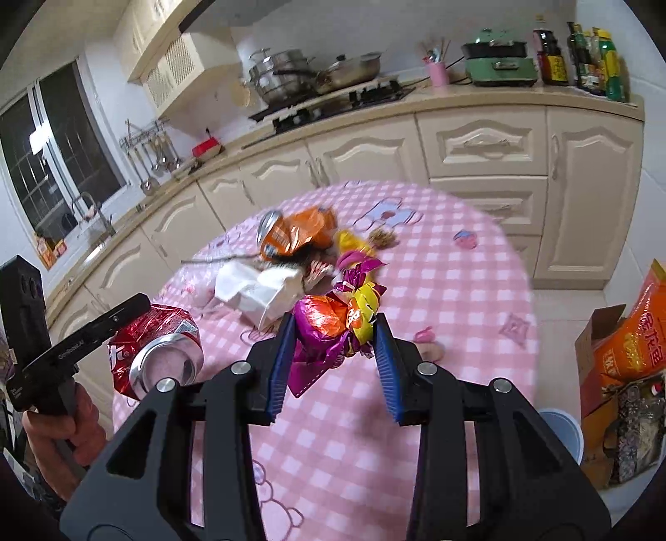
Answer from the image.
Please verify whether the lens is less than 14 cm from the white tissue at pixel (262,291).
Nope.
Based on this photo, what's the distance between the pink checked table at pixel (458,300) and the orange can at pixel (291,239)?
0.181 m.
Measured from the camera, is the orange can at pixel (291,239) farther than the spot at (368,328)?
Yep.
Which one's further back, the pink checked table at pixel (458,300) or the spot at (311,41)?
The spot at (311,41).
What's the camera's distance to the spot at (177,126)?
1.586 m.
